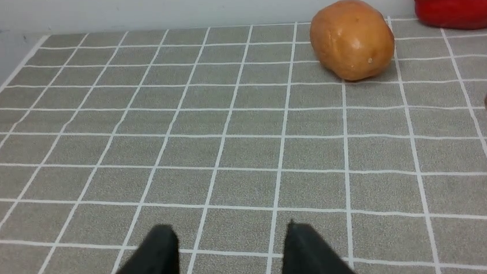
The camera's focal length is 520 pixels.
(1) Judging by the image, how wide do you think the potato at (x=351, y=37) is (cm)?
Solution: 6.3
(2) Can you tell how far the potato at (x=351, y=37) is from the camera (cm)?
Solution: 42.9
